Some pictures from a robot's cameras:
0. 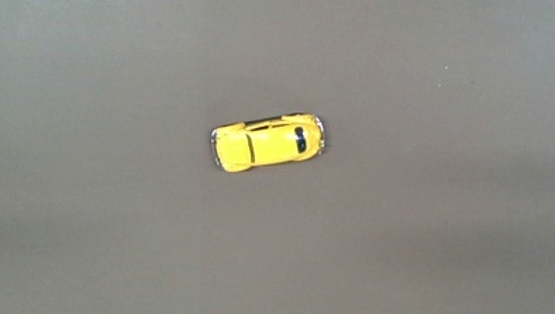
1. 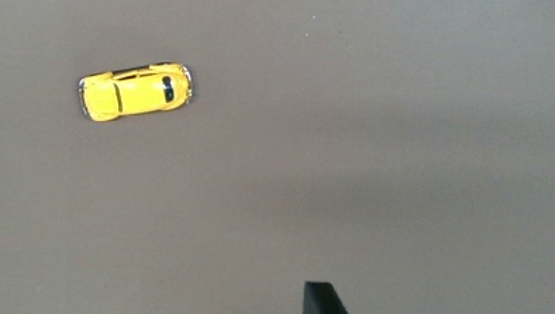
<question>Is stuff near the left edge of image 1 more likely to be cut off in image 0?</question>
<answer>no</answer>
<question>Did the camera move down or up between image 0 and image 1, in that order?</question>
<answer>down</answer>
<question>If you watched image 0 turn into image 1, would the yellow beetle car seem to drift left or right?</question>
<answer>left</answer>
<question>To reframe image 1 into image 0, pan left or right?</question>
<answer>left</answer>
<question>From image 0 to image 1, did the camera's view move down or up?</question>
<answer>down</answer>
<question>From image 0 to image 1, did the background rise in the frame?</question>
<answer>yes</answer>
